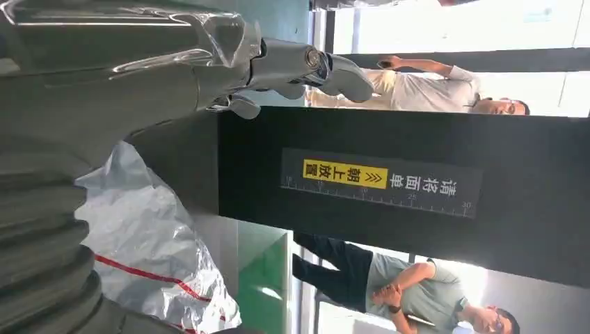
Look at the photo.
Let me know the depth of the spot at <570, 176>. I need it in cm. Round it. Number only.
26
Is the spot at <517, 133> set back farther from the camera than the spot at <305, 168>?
no
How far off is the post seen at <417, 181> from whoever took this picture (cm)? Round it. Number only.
30
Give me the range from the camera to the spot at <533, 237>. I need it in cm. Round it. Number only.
27
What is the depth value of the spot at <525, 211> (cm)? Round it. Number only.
27
